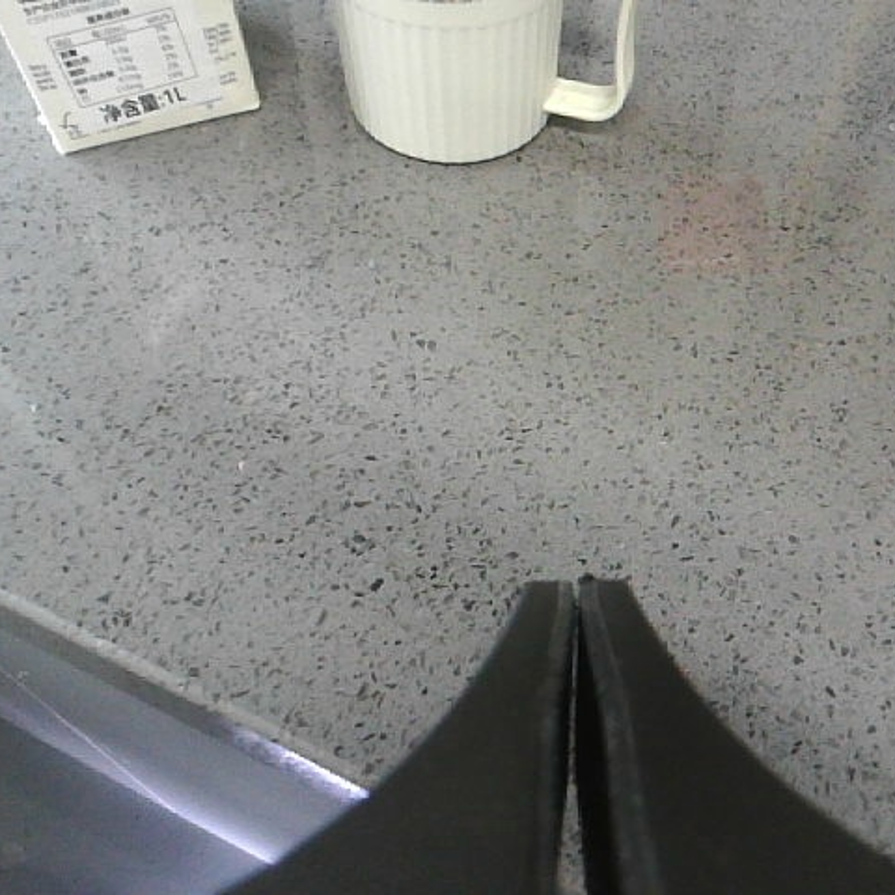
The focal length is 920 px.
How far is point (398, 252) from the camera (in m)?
0.30
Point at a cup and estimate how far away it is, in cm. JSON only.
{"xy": [450, 64], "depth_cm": 29.4}
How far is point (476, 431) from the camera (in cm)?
26.4
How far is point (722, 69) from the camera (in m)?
0.37
